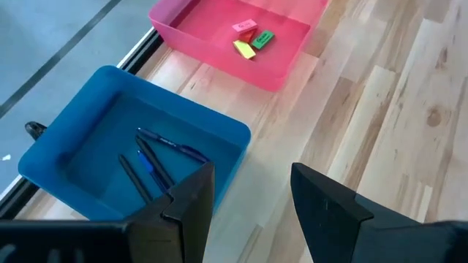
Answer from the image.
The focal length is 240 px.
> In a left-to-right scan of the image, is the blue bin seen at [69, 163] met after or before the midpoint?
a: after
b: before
b
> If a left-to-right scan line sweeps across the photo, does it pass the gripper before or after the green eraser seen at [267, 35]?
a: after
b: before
b
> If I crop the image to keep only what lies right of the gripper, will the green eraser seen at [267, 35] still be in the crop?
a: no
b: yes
b
